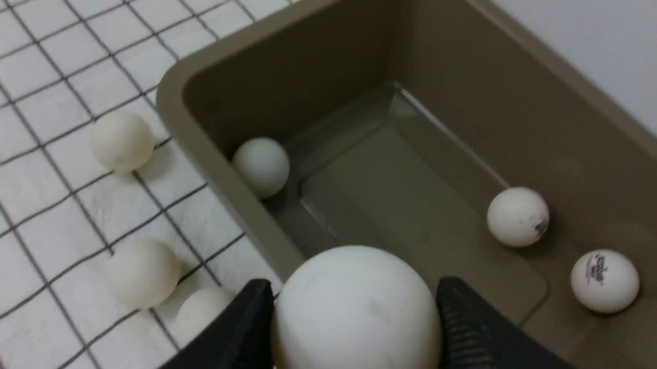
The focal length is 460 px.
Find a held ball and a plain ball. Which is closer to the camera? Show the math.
Held ball: at (354, 307), depth: about 9.7 cm
Plain ball: at (262, 166), depth: about 30.6 cm
Depths: 9.7 < 30.6
Closer to the camera: held ball
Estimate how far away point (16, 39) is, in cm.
40.4
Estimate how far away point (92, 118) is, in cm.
37.6
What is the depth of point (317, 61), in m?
0.317
